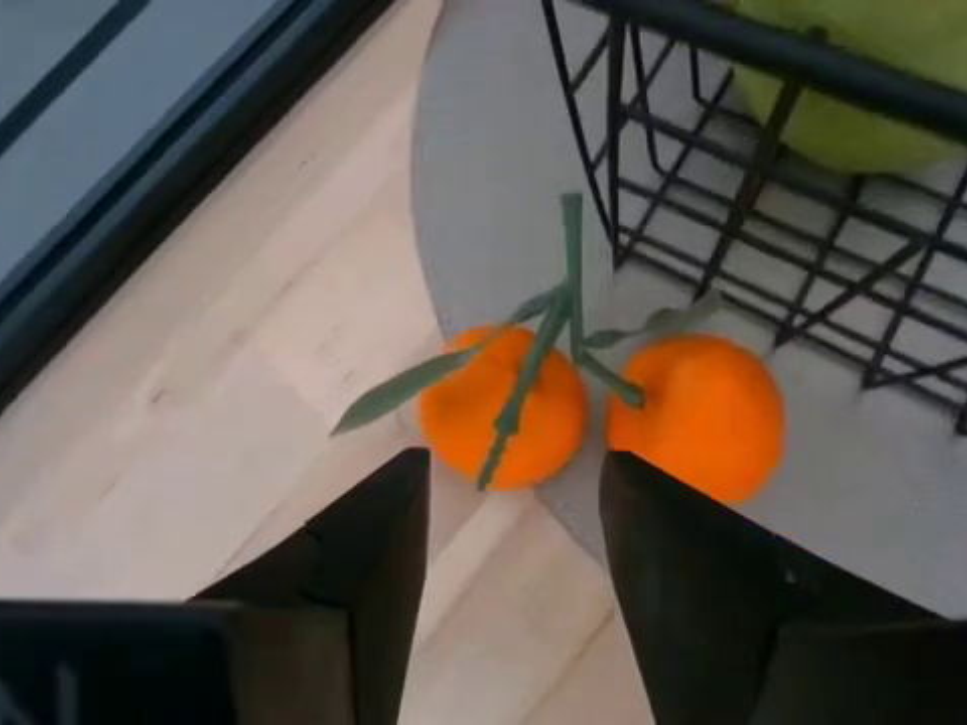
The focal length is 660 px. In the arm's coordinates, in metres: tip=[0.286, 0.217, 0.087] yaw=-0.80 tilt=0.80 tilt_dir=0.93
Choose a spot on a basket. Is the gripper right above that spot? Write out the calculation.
Basket: at (772, 222)
Where the gripper would land: (544, 562)
Offset right in the image ≈ 0.081 m
Offset up in the image ≈ 0.104 m
Image right, in the arm's axes = (cos(yaw), sin(yaw)) = (cos(-0.80), sin(-0.80)) = (0.697, -0.717)
Image up, in the arm's axes = (-sin(yaw), cos(yaw)) = (0.717, 0.697)
Move = offset right × image right + offset up × image up = 0.081 × (0.697, -0.717) + 0.104 × (0.717, 0.697) = (0.131, 0.014) m
Goal = tip + move = (0.286, 0.217) + (0.131, 0.014) = (0.417, 0.231) m
Length of the move = √(0.131² + 0.014²) = 0.132 m
Lined up (within 0.02 m)? 0.132 ≥ 0.02, so no
